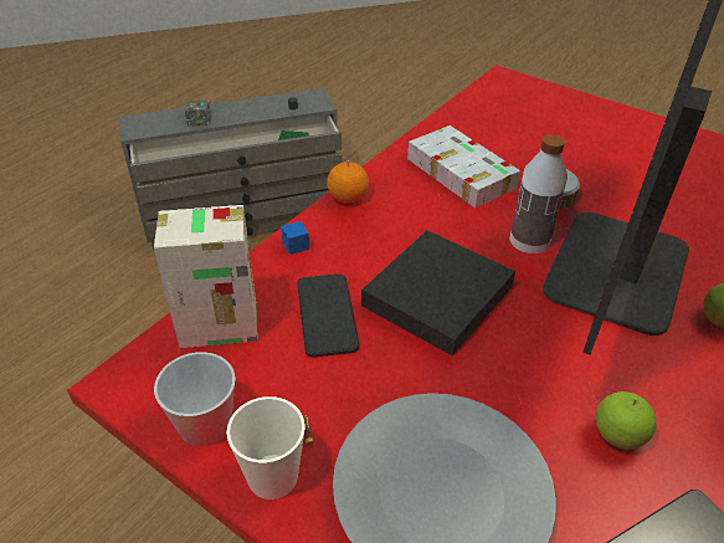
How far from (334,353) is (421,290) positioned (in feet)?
0.482

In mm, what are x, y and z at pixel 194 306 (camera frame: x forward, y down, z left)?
(815, 42, 204)

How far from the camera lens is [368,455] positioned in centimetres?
73.9

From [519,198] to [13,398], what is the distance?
5.161 feet

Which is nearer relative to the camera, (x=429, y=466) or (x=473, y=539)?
(x=473, y=539)

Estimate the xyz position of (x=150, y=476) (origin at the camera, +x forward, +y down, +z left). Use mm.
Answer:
(1701, 520, 536)

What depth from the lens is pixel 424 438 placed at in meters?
0.765

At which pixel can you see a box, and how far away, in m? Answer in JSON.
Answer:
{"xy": [437, 291], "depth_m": 0.899}

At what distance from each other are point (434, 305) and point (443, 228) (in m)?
0.206

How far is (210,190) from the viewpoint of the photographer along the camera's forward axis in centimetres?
216.1

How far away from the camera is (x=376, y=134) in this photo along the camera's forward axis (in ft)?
9.573

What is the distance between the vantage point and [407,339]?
87.9 centimetres

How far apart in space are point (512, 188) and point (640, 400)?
47.2 cm

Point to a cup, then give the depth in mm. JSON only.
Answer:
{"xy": [198, 393], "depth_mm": 787}

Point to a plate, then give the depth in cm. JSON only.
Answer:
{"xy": [443, 486], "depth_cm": 72.1}

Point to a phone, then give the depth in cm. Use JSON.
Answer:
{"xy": [677, 538], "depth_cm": 67.9}

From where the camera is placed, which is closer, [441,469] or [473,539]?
[473,539]

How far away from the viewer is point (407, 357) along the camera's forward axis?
33.75 inches

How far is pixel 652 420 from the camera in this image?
73.4cm

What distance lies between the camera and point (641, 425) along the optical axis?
72.6cm
